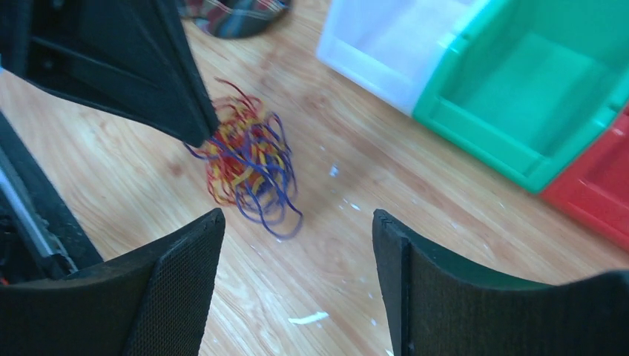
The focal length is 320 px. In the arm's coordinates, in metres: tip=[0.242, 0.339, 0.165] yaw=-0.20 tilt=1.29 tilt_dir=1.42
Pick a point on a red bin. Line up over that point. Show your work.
Red bin: pixel (588, 190)
Where the gripper would land: (332, 265)
Offset right in the picture ≈ 0.193 m
Offset up in the picture ≈ 0.040 m
Picture right, in the arm's axes = (cos(yaw), sin(yaw)) = (cos(-0.20), sin(-0.20)) = (0.980, -0.199)
Picture up, in the arm's axes = (-sin(yaw), cos(yaw)) = (0.199, 0.980)
Move = offset right × picture right + offset up × picture up = 0.193 × (0.980, -0.199) + 0.040 × (0.199, 0.980) = (0.197, 0.001) m
Target = tip + move = (0.242, 0.339) + (0.197, 0.001) = (0.439, 0.340) m
Distance to move = √(0.197² + 0.001²) = 0.197 m
Already lined up (within 0.02 m)? 0.197 ≥ 0.02, so no
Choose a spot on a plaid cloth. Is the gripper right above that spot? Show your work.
Plaid cloth: pixel (230, 18)
Where the gripper would land: (332, 265)
Offset right in the picture ≈ -0.118 m
Offset up in the picture ≈ 0.297 m
Picture right, in the arm's axes = (cos(yaw), sin(yaw)) = (cos(-0.20), sin(-0.20)) = (0.980, -0.199)
Picture up, in the arm's axes = (-sin(yaw), cos(yaw)) = (0.199, 0.980)
Move = offset right × picture right + offset up × picture up = -0.118 × (0.980, -0.199) + 0.297 × (0.199, 0.980) = (-0.057, 0.315) m
Target = tip + move = (0.242, 0.339) + (-0.057, 0.315) = (0.185, 0.654) m
Distance to move = √((-0.057)² + 0.315²) = 0.320 m
Lined up (within 0.02 m)? 0.320 ≥ 0.02, so no
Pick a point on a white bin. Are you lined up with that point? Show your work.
White bin: pixel (387, 37)
Where the gripper would land: (332, 265)
Offset right in the picture ≈ 0.071 m
Offset up in the picture ≈ 0.250 m
Picture right, in the arm's axes = (cos(yaw), sin(yaw)) = (cos(-0.20), sin(-0.20)) = (0.980, -0.199)
Picture up, in the arm's axes = (-sin(yaw), cos(yaw)) = (0.199, 0.980)
Move = offset right × picture right + offset up × picture up = 0.071 × (0.980, -0.199) + 0.250 × (0.199, 0.980) = (0.119, 0.231) m
Target = tip + move = (0.242, 0.339) + (0.119, 0.231) = (0.361, 0.570) m
Distance to move = √(0.119² + 0.231²) = 0.260 m
Lined up (within 0.02 m)? 0.260 ≥ 0.02, so no
